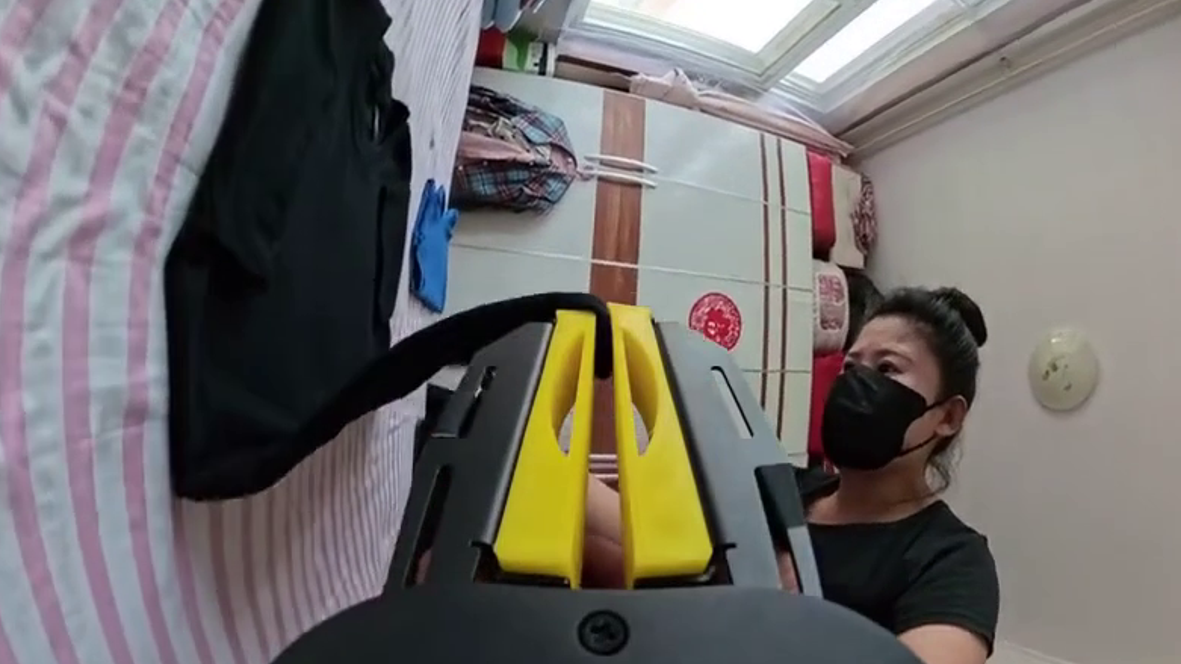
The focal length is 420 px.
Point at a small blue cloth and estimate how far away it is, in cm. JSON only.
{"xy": [433, 220], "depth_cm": 83.0}
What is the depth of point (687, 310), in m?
1.96
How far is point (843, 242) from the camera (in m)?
2.29
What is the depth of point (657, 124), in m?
2.01
